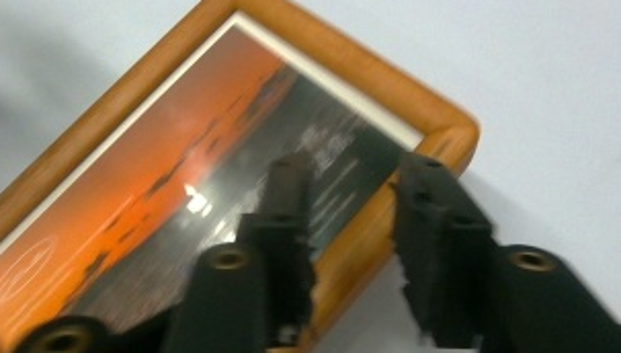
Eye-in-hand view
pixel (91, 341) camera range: 6 centimetres
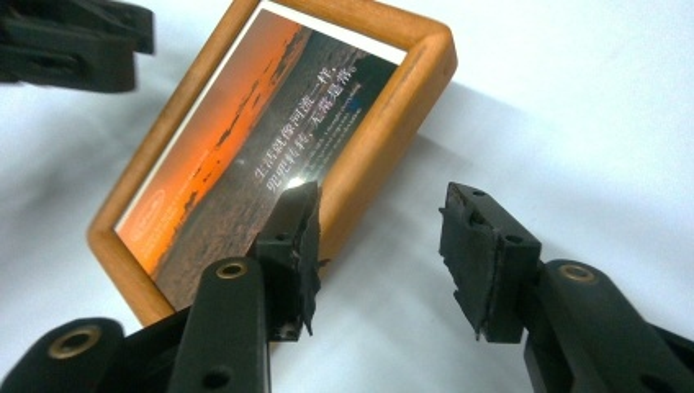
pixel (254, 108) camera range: 16 centimetres
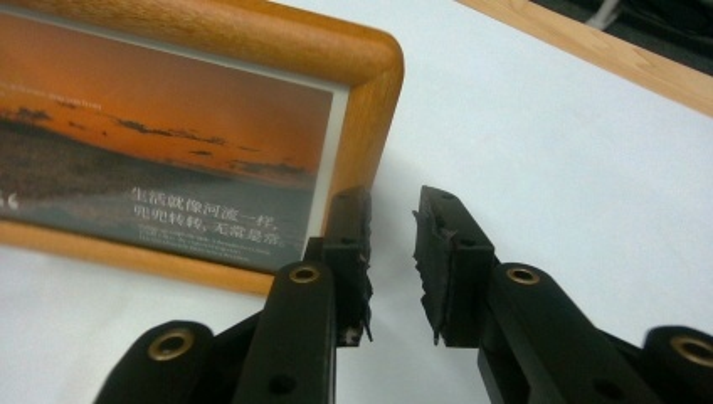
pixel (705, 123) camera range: 25 centimetres
